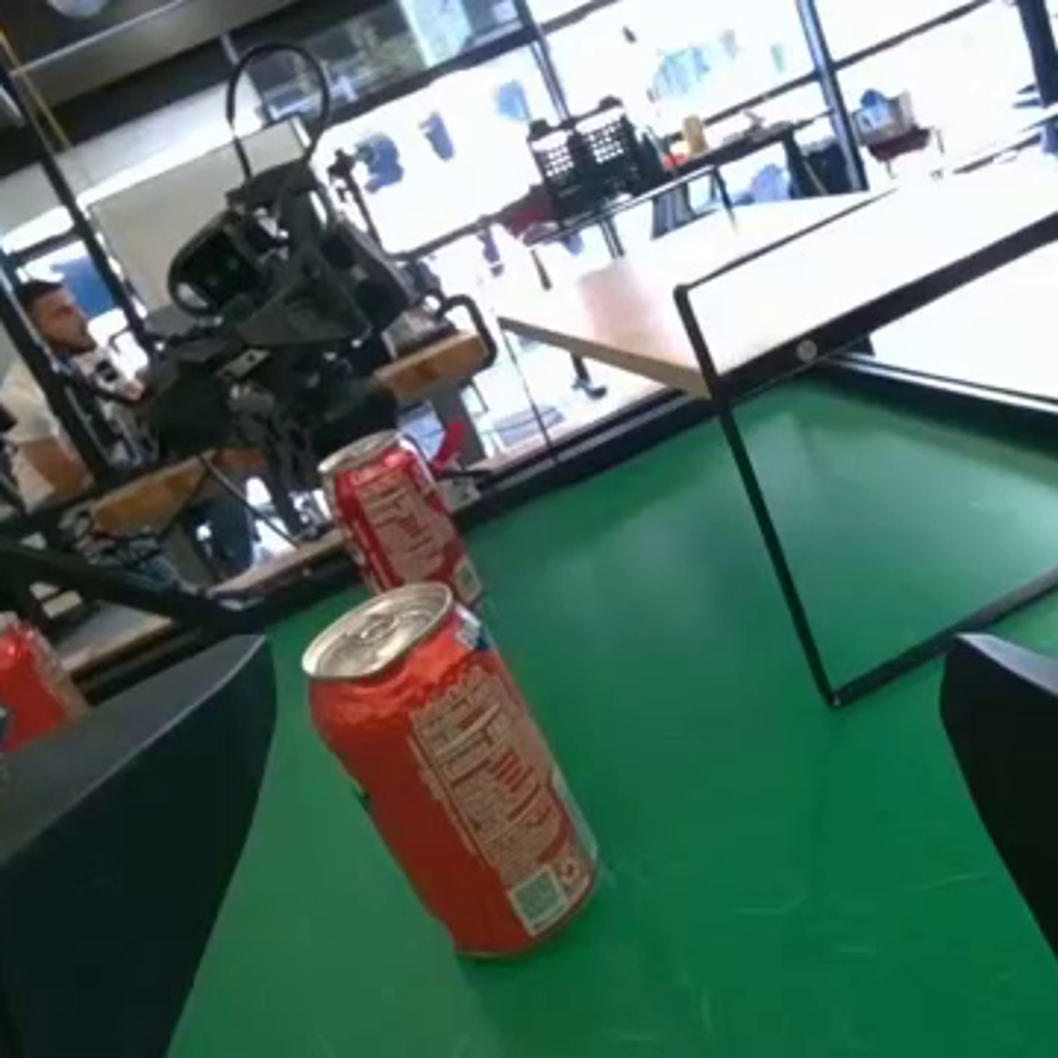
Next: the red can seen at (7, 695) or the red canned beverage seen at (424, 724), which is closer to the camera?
The red canned beverage is closer to the camera.
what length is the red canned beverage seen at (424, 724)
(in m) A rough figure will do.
It's about 0.13 m long.
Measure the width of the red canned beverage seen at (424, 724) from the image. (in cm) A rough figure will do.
Around 6 cm, I'd say.
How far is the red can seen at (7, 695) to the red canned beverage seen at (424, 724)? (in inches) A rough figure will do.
Roughly 11 in in a straight line.
